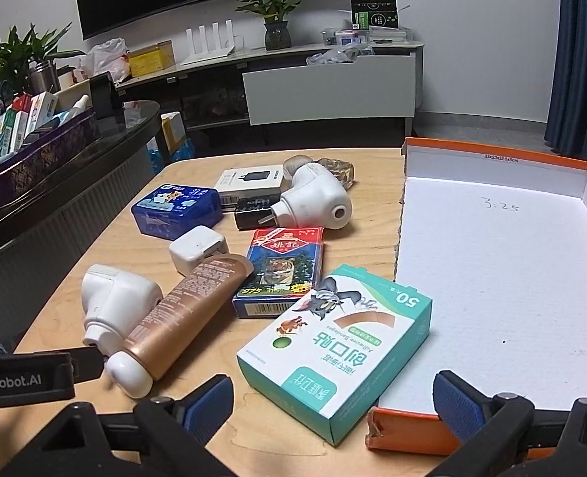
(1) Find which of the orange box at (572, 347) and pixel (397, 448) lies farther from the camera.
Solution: The orange box at (572, 347)
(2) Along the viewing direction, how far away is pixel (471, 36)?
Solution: 142.2cm
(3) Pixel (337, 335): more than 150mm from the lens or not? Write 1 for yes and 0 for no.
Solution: 1
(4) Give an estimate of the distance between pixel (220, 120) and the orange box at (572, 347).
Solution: 151.9cm
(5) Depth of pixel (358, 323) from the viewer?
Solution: 20.0cm
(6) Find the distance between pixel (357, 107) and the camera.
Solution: 128.5cm
